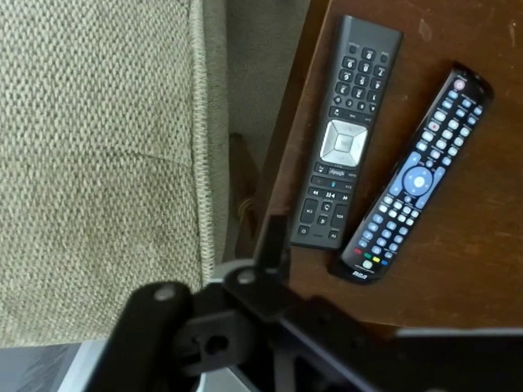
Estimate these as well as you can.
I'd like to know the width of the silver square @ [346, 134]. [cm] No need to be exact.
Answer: 3 centimetres wide.
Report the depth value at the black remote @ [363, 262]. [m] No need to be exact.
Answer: 0.39 metres from the camera.
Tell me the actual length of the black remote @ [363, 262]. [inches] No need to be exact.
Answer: It measures roughly 8 inches.
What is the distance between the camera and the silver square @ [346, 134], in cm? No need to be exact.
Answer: The depth is 36 centimetres.
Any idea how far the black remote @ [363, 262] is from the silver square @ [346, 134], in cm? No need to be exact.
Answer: Just about 11 centimetres.
